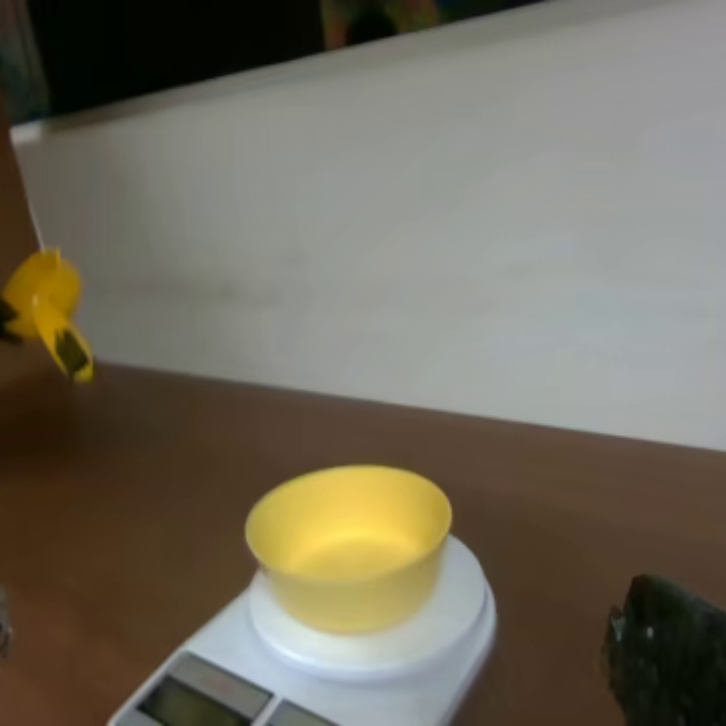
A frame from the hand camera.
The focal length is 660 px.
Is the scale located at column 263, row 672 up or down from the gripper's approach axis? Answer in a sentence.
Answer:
In gripper coordinates, pointing straight at the scale located at column 263, row 672 requires the gripper to move down.
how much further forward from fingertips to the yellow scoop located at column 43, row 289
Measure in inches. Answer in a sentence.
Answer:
In the gripper's forward direction, the gap from the tips to the yellow scoop located at column 43, row 289 measures 13.8 inches.
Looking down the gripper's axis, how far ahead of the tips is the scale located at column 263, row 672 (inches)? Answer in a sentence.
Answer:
Along the gripper's pointing direction, the scale located at column 263, row 672 lies ahead of the fingertips by 7.1 inches.
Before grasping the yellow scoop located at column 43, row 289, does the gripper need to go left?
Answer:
yes
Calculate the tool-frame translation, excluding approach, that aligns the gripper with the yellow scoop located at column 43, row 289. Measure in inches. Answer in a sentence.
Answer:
The sideways and vertical offset from the gripper's axis to the yellow scoop located at column 43, row 289 is 7.3 inches to the left and 2.7 inches down.
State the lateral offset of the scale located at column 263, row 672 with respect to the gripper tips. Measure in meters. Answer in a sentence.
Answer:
The arm's lateral step to align the jaws with the scale located at column 263, row 672 is 0.028 meters to the left.
